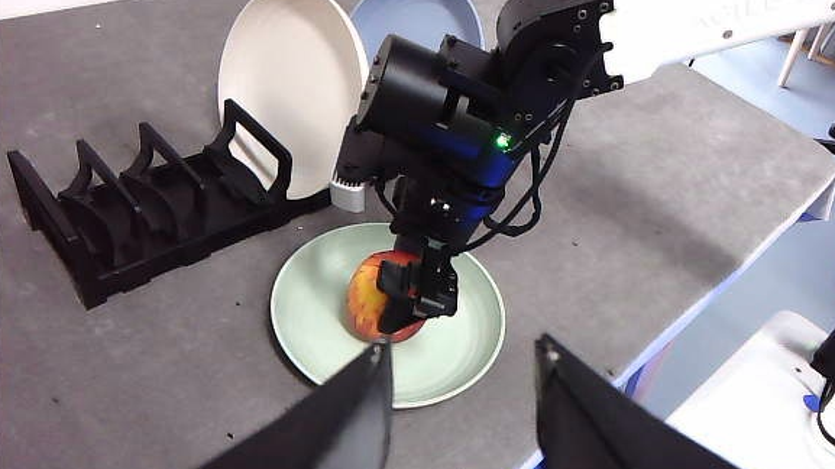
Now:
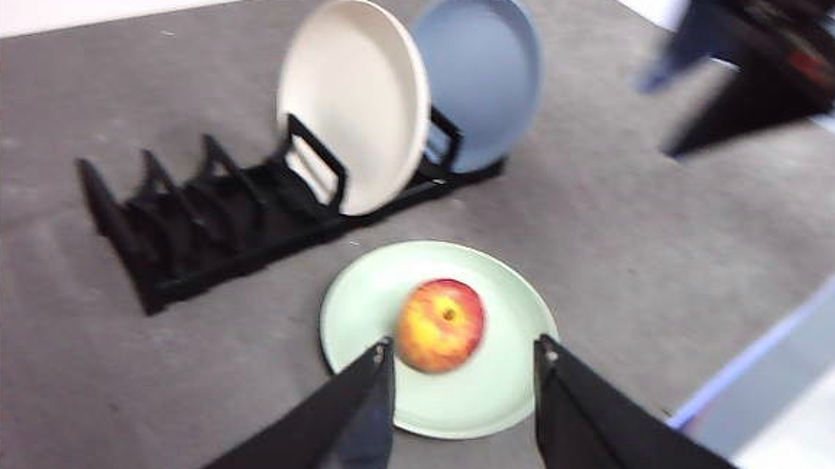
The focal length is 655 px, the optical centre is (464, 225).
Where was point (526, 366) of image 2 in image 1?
[474, 335]
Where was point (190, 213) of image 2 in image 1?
[128, 204]
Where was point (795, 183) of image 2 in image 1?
[726, 155]
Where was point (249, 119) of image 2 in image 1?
[187, 109]
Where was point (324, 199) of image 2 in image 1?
[267, 184]
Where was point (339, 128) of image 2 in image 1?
[279, 113]
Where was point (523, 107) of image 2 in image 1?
hidden
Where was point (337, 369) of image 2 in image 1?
[287, 349]
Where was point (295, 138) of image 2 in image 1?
[237, 124]
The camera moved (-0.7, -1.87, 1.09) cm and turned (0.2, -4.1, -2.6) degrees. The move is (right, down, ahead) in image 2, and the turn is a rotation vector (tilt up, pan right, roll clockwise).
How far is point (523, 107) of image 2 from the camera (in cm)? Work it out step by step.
Match in image 1: hidden, so can't triangulate
Depth by eye ~ 68.0 cm
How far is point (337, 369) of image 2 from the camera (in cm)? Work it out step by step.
Match in image 1: (287, 349)
Lens distortion: small
Without the rotation = (287, 349) rotated by (-0.2, 4.1, 2.6) degrees = (331, 342)
Disparity in y = 342 - 369 = -27 px
Pixels from centre = 342 - 225 = 117 px
Depth = (focal length * move down - pixels from centre * move ahead) / disparity = (655 * (-1.87) - 117 * 1.09) / (-27) = (-1224.85 - 127.53) / (-27) = -1352.38 / (-27) = 50.1 cm
